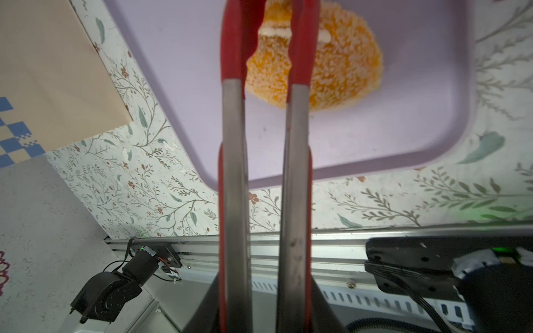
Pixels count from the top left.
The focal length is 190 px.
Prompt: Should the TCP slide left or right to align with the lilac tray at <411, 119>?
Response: right

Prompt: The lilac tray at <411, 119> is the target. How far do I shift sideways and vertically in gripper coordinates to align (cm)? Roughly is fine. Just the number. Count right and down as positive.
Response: 11, -5

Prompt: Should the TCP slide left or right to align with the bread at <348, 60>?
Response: right

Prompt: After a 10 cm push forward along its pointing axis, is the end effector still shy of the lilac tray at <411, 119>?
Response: no

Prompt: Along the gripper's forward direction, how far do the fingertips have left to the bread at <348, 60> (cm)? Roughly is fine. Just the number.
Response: 6

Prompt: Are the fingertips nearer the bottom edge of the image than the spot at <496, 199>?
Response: yes

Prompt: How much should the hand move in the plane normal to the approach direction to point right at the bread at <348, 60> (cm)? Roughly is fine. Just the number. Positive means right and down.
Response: 5, -9

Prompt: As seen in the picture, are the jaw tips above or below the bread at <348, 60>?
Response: below

